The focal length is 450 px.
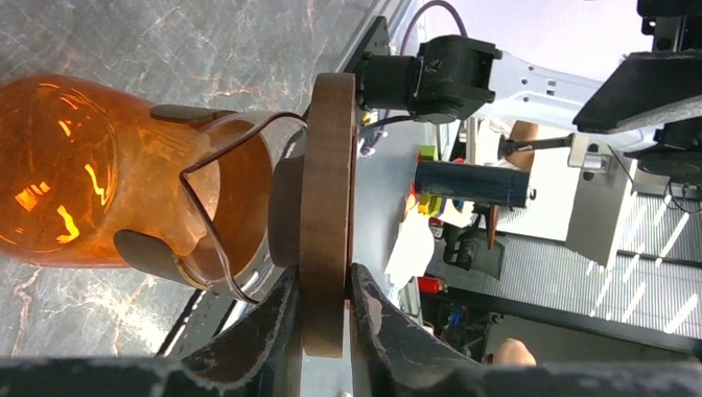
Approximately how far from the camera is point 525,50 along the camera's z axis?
0.785 m

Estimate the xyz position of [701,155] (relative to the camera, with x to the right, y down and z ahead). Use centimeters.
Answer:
(35.7, -4.4, 47.5)

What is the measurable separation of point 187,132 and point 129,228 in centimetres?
4.2

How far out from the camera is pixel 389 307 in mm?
101

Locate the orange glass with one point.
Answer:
(79,171)

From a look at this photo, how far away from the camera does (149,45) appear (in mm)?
258

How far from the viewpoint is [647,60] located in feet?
0.664

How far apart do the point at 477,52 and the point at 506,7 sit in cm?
33.4

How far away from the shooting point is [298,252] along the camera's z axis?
14.0 cm

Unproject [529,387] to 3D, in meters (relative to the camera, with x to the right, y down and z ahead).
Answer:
(0.013, 0.014, 0.032)

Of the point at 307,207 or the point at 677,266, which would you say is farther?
the point at 677,266

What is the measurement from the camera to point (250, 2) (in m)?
0.339

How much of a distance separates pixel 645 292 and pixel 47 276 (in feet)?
14.393

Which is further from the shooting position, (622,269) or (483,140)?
(622,269)

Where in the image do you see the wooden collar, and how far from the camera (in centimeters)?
[328, 187], 12.3 centimeters

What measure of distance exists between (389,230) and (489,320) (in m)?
3.532

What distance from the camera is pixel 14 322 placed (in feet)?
0.665

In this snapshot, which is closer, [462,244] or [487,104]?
[487,104]

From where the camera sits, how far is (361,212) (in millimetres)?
635
